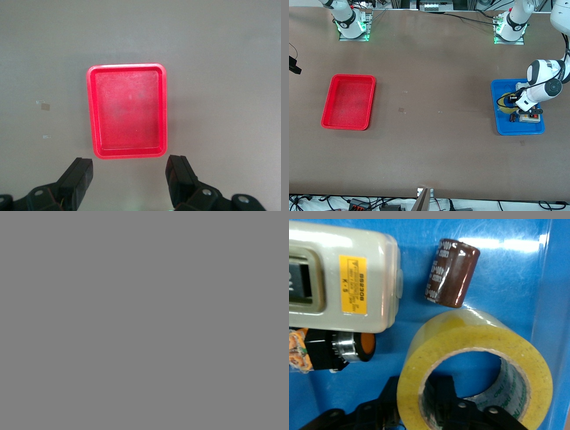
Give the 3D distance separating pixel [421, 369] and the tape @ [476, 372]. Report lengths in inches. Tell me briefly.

About 3.0 inches, straight-line.

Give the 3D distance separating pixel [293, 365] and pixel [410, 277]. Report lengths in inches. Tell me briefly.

About 4.5 inches, straight-line.

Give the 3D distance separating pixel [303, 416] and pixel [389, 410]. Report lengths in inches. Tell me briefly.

About 4.2 inches, straight-line.

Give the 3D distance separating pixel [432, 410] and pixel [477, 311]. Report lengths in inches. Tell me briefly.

About 3.6 inches, straight-line.

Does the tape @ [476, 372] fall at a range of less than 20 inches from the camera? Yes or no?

Yes.

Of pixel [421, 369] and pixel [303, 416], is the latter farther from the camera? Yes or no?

Yes.

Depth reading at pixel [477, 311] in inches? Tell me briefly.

About 5.7 inches.

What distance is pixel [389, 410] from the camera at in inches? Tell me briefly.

Depth: 4.6 inches.

